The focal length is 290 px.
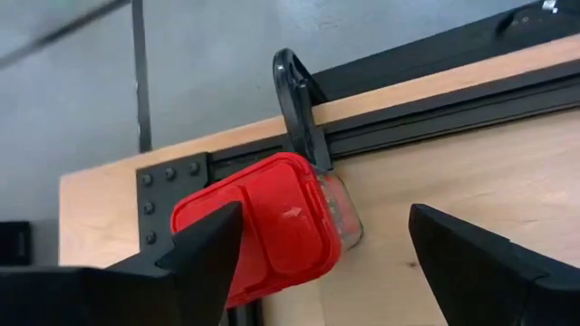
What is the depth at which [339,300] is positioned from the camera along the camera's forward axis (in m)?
0.175

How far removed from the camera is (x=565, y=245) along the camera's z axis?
0.142 meters

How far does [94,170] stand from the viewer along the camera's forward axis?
0.848 ft

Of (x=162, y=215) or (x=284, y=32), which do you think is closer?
(x=162, y=215)

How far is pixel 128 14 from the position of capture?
149.3 centimetres

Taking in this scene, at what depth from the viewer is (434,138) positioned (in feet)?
0.545

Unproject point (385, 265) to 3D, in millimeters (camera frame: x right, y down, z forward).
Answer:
(53, 57, 168)

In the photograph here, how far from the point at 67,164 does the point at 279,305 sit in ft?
5.628

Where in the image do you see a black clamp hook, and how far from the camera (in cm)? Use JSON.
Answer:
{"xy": [294, 109], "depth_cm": 16.3}

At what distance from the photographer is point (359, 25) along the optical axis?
1070 mm

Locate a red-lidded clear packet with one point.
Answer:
[273, 225]

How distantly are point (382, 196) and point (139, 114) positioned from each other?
1.446m

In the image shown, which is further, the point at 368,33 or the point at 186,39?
the point at 186,39

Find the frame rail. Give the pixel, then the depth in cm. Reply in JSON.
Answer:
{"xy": [435, 127], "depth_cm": 15.5}

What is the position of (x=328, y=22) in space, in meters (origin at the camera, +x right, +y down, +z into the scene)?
(0.136, -0.548, 1.112)

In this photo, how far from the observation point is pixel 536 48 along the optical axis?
0.477 ft

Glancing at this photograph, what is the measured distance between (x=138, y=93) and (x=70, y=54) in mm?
599

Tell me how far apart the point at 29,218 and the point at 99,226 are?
173.6 cm

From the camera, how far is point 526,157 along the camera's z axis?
0.497ft

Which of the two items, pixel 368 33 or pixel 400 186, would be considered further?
pixel 368 33
